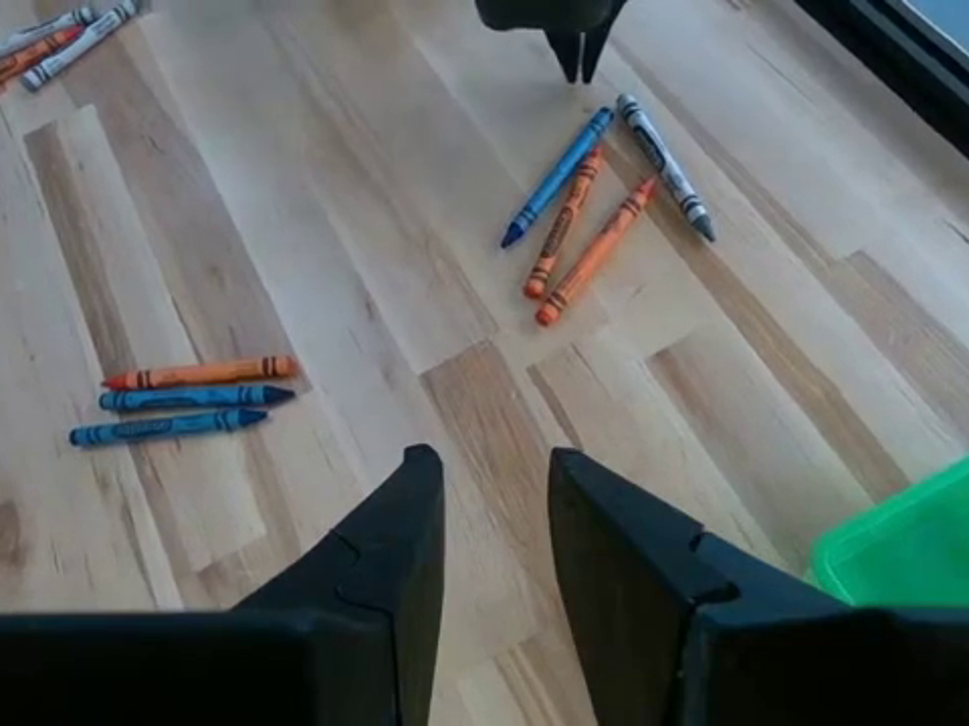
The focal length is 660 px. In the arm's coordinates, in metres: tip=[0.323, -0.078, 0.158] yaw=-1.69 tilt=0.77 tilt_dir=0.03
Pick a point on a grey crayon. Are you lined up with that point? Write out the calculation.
Grey crayon: pixel (683, 192)
Where the gripper would land, going straight down: (526, 571)
Gap right in the picture ≈ 0.081 m
Gap up in the picture ≈ 0.169 m
Picture right, in the arm's axes = (cos(yaw), sin(yaw)) = (cos(-1.69), sin(-1.69)) = (-0.119, -0.993)
Picture up, in the arm's axes = (-sin(yaw), cos(yaw)) = (0.993, -0.119)
Move = gap right × picture right + gap up × picture up = 0.081 × (-0.119, -0.993) + 0.169 × (0.993, -0.119) = (0.158, -0.101) m
Target = tip + move = (0.323, -0.078) + (0.158, -0.101) = (0.481, -0.179) m
Distance to move = √(0.158² + (-0.101)²) = 0.188 m
Lined up (within 0.02 m)? 0.188 ≥ 0.02, so no
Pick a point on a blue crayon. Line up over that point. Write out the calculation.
Blue crayon: pixel (588, 138)
Where the gripper would land, going straight down: (526, 571)
Gap right in the picture ≈ 0.040 m
Gap up in the picture ≈ 0.204 m
Picture right, in the arm's axes = (cos(yaw), sin(yaw)) = (cos(-1.69), sin(-1.69)) = (-0.119, -0.993)
Picture up, in the arm's axes = (-sin(yaw), cos(yaw)) = (0.993, -0.119)
Move = gap right × picture right + gap up × picture up = 0.040 × (-0.119, -0.993) + 0.204 × (0.993, -0.119) = (0.198, -0.064) m
Target = tip + move = (0.323, -0.078) + (0.198, -0.064) = (0.521, -0.142) m
Distance to move = √(0.198² + (-0.064)²) = 0.208 m
Lined up before moving (within 0.02 m)? 0.208 ≥ 0.02, so no
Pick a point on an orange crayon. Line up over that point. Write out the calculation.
Orange crayon: pixel (628, 210)
Where the gripper would land, going straight down: (526, 571)
Gap right in the picture ≈ 0.055 m
Gap up in the picture ≈ 0.161 m
Picture right, in the arm's axes = (cos(yaw), sin(yaw)) = (cos(-1.69), sin(-1.69)) = (-0.119, -0.993)
Picture up, in the arm's axes = (-sin(yaw), cos(yaw)) = (0.993, -0.119)
Move = gap right × picture right + gap up × picture up = 0.055 × (-0.119, -0.993) + 0.161 × (0.993, -0.119) = (0.153, -0.074) m
Target = tip + move = (0.323, -0.078) + (0.153, -0.074) = (0.476, -0.152) m
Distance to move = √(0.153² + (-0.074)²) = 0.170 m
Lined up before moving (within 0.02 m)? 0.170 ≥ 0.02, so no
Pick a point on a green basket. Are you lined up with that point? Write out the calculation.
Green basket: pixel (965, 543)
Where the gripper would land, going straight down: (526, 571)
Gap right in the picture ≈ 0.167 m
Gap up in the picture ≈ 0.009 m
Picture right, in the arm's axes = (cos(yaw), sin(yaw)) = (cos(-1.69), sin(-1.69)) = (-0.119, -0.993)
Picture up, in the arm's axes = (-sin(yaw), cos(yaw)) = (0.993, -0.119)
Move = gap right × picture right + gap up × picture up = 0.167 × (-0.119, -0.993) + 0.009 × (0.993, -0.119) = (-0.011, -0.167) m
Target = tip + move = (0.323, -0.078) + (-0.011, -0.167) = (0.312, -0.245) m
Distance to move = √((-0.011)² + (-0.167)²) = 0.167 m
Lined up (within 0.02 m)? 0.167 ≥ 0.02, so no
